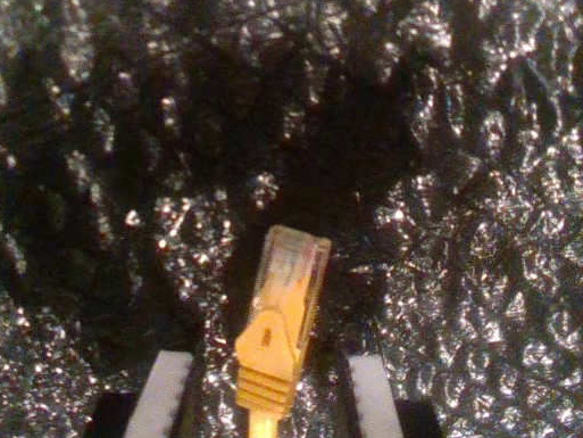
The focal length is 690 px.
Looking at this photo, what's the depth of the black bubble-textured mat located at (x=71, y=122)?
112 mm

Give me the range from the camera to pixel (x=50, y=423).
142 mm

How much distance separates the camera from pixel (x=269, y=121)?
118 mm

Can you estimate how far pixel (x=48, y=368) is from the black bubble-textured mat located at (x=71, y=122)?
52 mm

Could you work out the distance between pixel (x=581, y=370) and pixel (x=269, y=121)?
96 mm

Check which of pixel (x=581, y=370) and pixel (x=48, y=368) is farther from the camera.
Pixel (x=581, y=370)

How far away does pixel (x=268, y=129) sit from the point where this was shot?
119 mm

I want to know how far pixel (x=385, y=241) is from the camera.
135 mm

